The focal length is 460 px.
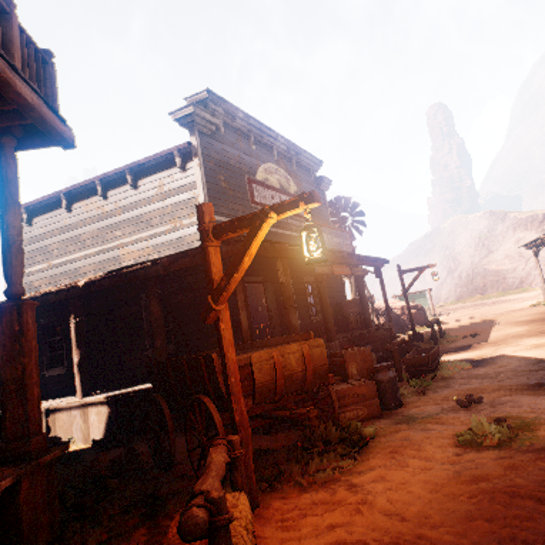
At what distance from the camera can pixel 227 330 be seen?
535 centimetres

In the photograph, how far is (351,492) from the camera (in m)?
5.02

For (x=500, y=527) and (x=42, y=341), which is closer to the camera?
(x=500, y=527)

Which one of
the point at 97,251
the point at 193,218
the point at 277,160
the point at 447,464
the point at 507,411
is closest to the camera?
the point at 447,464

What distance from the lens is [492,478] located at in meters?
4.50

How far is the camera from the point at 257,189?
1555 cm

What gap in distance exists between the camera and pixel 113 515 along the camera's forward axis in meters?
6.13

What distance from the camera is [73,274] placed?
14848 millimetres

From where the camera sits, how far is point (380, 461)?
18.8 feet

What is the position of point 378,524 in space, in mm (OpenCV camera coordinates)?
(946, 2155, 4162)

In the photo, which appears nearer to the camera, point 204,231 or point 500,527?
point 500,527

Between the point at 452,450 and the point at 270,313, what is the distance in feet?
31.4

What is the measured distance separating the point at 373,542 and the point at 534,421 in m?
3.20

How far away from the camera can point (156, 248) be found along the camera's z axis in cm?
1337

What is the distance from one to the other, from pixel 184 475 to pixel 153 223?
26.3 feet

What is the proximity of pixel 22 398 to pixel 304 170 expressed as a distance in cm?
1621

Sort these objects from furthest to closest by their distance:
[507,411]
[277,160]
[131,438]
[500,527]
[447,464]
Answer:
[277,160]
[131,438]
[507,411]
[447,464]
[500,527]

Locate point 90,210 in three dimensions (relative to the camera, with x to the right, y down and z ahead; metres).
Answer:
(-5.51, -2.00, 14.62)

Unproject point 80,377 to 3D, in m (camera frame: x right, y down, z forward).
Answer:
(-4.53, 2.42, 11.96)

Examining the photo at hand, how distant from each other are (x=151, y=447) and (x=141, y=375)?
554cm

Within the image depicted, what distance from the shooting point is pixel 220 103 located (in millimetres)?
13833

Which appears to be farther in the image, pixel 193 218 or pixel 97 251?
pixel 97 251

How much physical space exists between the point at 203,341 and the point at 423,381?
587 cm
